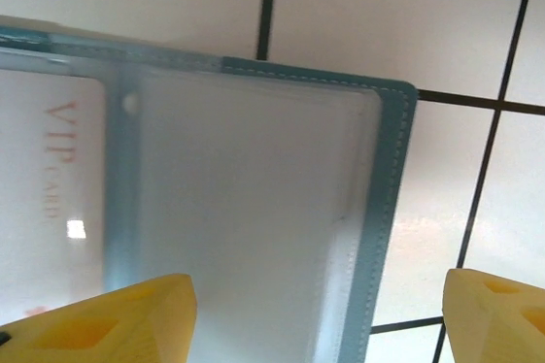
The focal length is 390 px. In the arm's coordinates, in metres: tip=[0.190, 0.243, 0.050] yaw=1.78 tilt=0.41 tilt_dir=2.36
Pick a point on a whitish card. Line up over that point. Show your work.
Whitish card: at (49, 188)
Spot straight below the gripper: (291, 249)
Error right in the picture ≈ -0.061 m
Error up in the picture ≈ 0.025 m
Picture right, in the arm's axes = (cos(yaw), sin(yaw)) = (cos(1.78), sin(1.78)) = (-0.208, 0.978)
Picture up, in the arm's axes = (-sin(yaw), cos(yaw)) = (-0.978, -0.208)
Move = error right × picture right + error up × picture up = -0.061 × (-0.208, 0.978) + 0.025 × (-0.978, -0.208) = (-0.012, -0.065) m
New position = tip + move = (0.190, 0.243) + (-0.012, -0.065) = (0.178, 0.178) m
Length of the move = √((-0.012)² + (-0.065)²) = 0.066 m
Lined up to begin with (within 0.02 m)? 0.066 ≥ 0.02, so no
